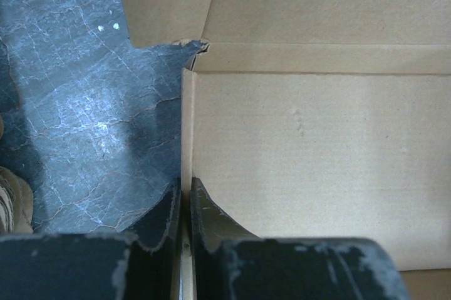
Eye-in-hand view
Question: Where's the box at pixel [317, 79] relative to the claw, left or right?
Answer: Right

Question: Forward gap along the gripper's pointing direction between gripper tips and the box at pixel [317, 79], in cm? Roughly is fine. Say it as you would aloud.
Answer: Four centimetres

